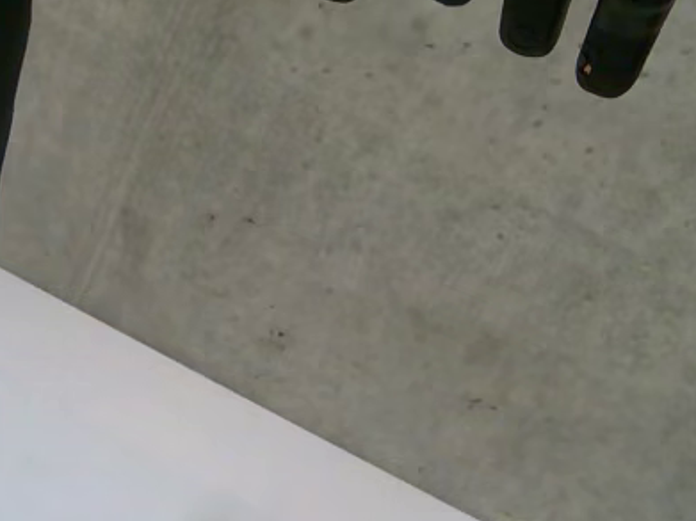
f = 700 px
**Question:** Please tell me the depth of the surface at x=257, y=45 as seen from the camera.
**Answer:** Approximately 65.9 centimetres

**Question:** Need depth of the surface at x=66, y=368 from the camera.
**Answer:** Approximately 60.0 centimetres

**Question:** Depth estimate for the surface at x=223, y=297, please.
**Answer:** Approximately 70.6 centimetres

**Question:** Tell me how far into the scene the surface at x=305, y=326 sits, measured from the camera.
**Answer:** Approximately 70.1 centimetres

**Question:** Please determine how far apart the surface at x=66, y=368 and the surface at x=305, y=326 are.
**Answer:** Approximately 22.8 centimetres

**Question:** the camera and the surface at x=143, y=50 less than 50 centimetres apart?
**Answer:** No

